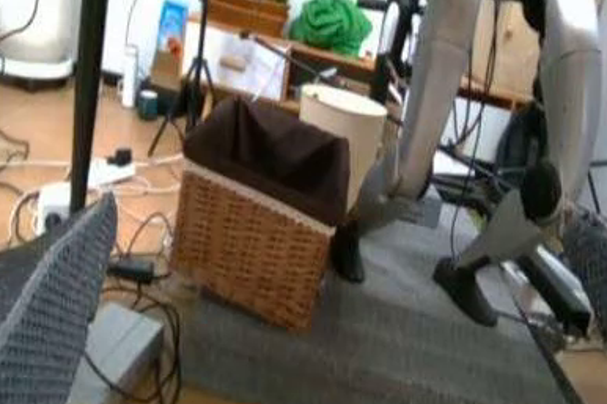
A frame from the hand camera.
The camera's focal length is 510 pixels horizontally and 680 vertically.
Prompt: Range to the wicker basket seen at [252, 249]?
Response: approximately 98.6 centimetres

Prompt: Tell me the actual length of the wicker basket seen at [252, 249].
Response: approximately 29.3 centimetres

